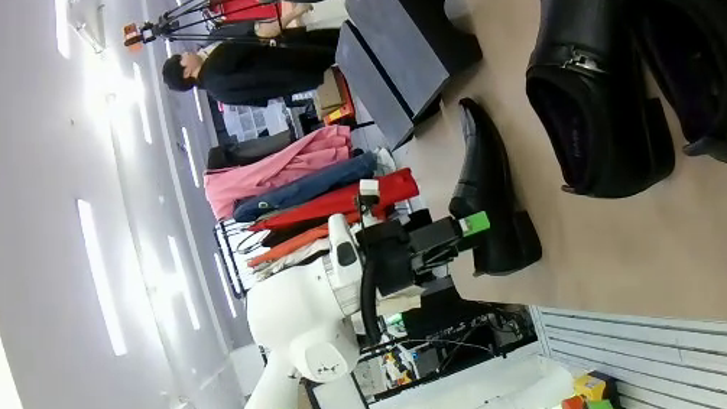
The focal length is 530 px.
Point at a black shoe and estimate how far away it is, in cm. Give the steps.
Position in the image: (508, 249)
Opposite edges: (451, 199), (511, 177)
Apparent span = √((511 − 451)² + (199 − 177)²) = 64 px
Physical span ≈ 9.4 cm
Depth = focal length × physical span / apparent span = 530 × 9.4 / 64 = 77.8 cm
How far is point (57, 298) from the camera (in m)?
2.514
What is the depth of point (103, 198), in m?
3.640
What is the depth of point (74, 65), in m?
3.392
